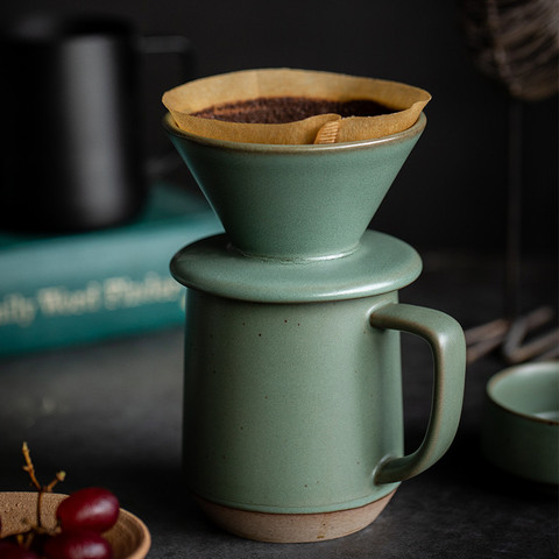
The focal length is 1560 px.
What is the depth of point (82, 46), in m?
0.919
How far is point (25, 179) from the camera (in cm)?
94.3
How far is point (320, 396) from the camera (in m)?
0.683
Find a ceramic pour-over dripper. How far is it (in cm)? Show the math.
Position in the image: (295, 190)
Opposite edges: (202, 190), (388, 188)
Apparent size = √((388 - 202)² + (190 - 188)²) = 186 px
Actual size ≈ 8.0 cm
Distance from the camera = focal length × actual size / apparent size = 1560 × 8.0 / 186 = 67.1 cm
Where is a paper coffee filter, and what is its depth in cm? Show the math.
Position in the image: (294, 87)
Opposite edges: (163, 104), (424, 106)
Apparent size = √((424 - 163)² + (106 - 104)²) = 261 px
Actual size ≈ 11.9 cm
Distance from the camera = focal length × actual size / apparent size = 1560 × 11.9 / 261 = 71.1 cm
